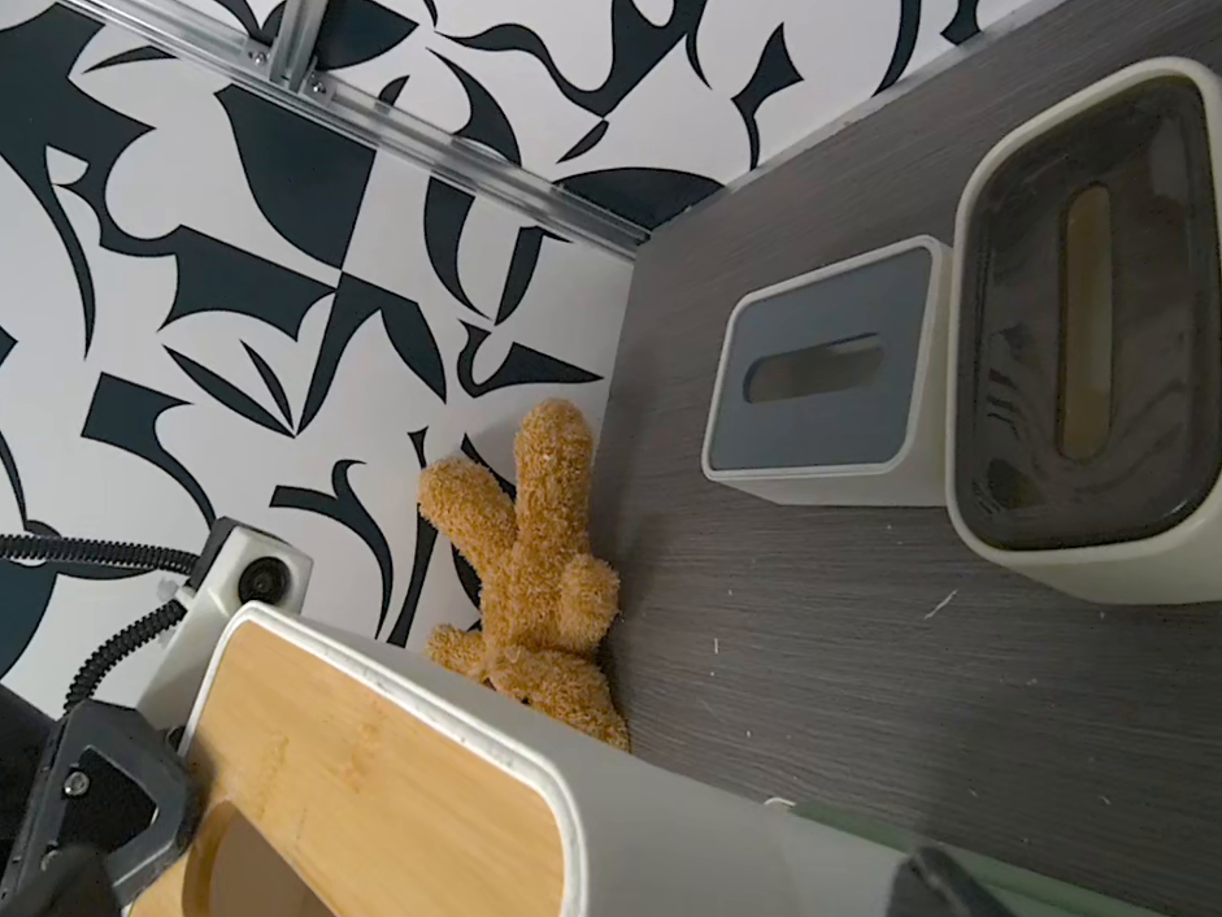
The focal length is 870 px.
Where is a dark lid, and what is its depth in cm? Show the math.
Location: (1091, 304)
Edge pixels: (1087, 109), (1087, 544)
Size in pixels = 544 - 109 = 435 px
Real size: about 18.1 cm
Depth = focal length * real size / size in pixels = 870 * 18.1 / 435 = 36.2 cm
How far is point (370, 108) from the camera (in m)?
0.879
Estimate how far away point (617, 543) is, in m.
0.794
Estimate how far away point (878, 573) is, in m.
0.504
